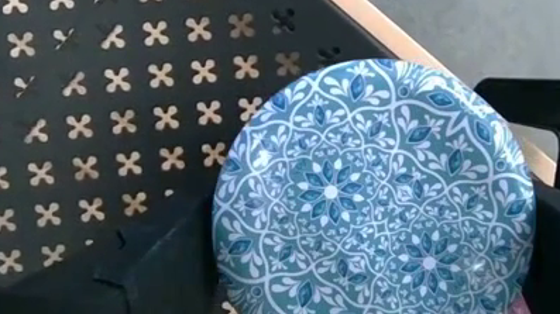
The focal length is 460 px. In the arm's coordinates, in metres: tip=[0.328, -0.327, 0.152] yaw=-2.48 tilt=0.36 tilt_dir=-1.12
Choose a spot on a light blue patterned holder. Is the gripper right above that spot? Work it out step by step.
Light blue patterned holder: at (377, 207)
Where the gripper would land: (370, 189)
Error right in the image ~ -0.002 m
Error up in the image ~ 0.000 m
Image right, in the arm's axes = (cos(yaw), sin(yaw)) = (cos(-2.48), sin(-2.48)) = (-0.789, -0.614)
Image up, in the arm's axes = (-sin(yaw), cos(yaw)) = (0.614, -0.789)
Move = error right * image right + error up * image up = -0.002 * (-0.789, -0.614) + 0.000 * (0.614, -0.789) = (0.002, 0.001) m
Target = tip + move = (0.328, -0.327) + (0.002, 0.001) = (0.330, -0.326) m
Distance to move = sqrt(0.002**2 + 0.001**2) = 0.002 m
Lined up (within 0.02 m)? 0.002 < 0.02, so yes
